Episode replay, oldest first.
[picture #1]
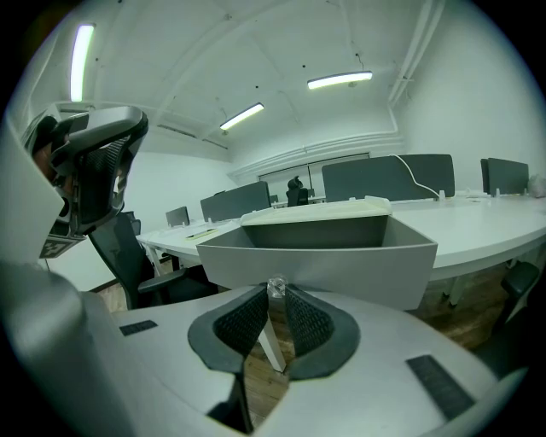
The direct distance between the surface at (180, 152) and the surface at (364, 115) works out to 4.9 meters.
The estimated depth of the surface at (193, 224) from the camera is 1.2 meters.
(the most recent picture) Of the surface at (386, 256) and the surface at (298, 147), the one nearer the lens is the surface at (386, 256).
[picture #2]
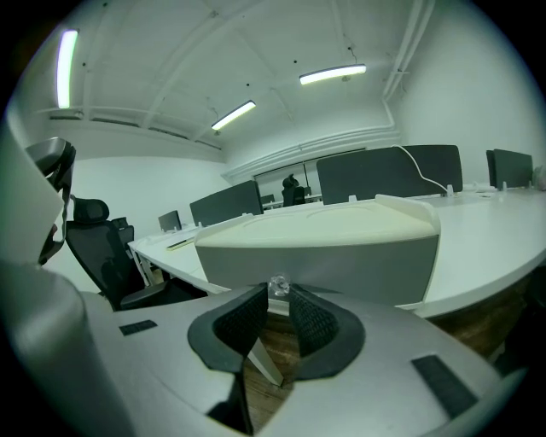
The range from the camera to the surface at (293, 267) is 0.1 meters.
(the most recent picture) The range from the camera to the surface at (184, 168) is 2.8 meters.
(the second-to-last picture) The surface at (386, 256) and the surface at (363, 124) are 4.1 meters apart.
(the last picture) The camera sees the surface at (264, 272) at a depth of 0.1 meters.
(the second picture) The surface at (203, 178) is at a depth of 3.4 meters.
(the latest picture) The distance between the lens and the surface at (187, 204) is 2.9 meters.
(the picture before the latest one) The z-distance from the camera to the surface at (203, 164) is 3.3 meters.
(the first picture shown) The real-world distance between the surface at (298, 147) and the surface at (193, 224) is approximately 3.4 meters.
